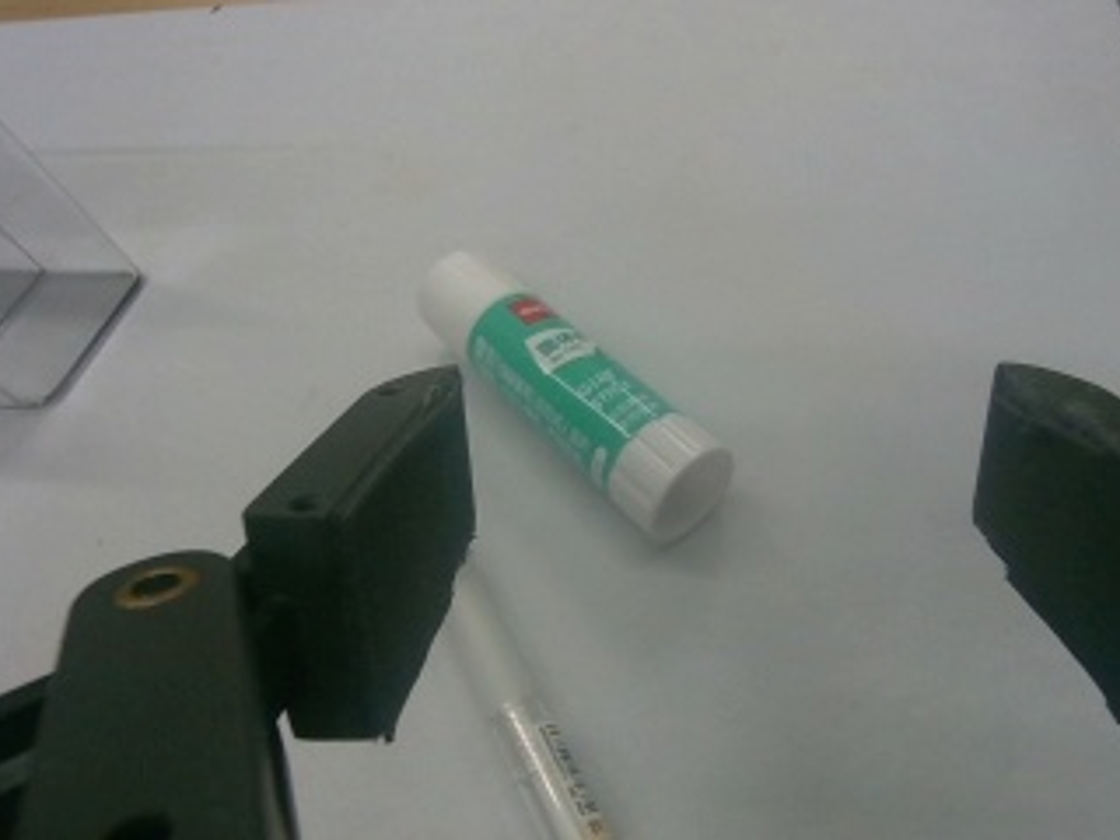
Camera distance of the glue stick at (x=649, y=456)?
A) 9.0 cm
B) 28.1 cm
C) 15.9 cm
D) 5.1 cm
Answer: C
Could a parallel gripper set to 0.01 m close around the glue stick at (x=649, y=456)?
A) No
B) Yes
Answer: A
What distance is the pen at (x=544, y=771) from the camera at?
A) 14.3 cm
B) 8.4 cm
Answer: A
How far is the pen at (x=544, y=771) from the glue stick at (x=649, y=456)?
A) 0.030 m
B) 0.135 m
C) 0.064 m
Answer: C
